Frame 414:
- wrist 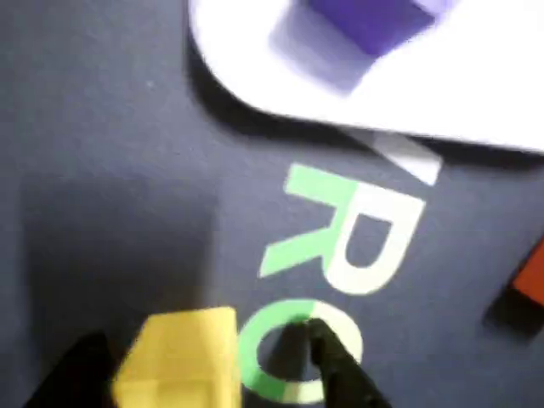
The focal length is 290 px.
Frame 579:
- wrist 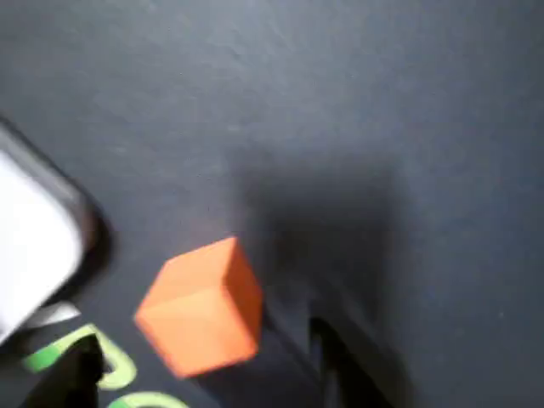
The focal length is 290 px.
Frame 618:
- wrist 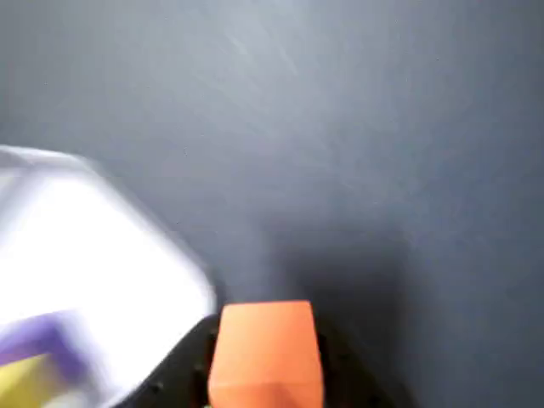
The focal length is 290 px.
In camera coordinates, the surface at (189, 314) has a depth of 127 mm.
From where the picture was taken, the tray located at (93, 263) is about 123 mm away.
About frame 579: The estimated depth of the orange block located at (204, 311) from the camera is 67 mm.
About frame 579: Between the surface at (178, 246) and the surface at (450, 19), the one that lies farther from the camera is the surface at (178, 246).
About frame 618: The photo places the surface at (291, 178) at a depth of 113 mm.
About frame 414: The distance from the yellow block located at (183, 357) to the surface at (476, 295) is 92 mm.
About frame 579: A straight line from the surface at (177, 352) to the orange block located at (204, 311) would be 14 mm long.
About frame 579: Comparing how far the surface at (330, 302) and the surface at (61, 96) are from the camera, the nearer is the surface at (61, 96).
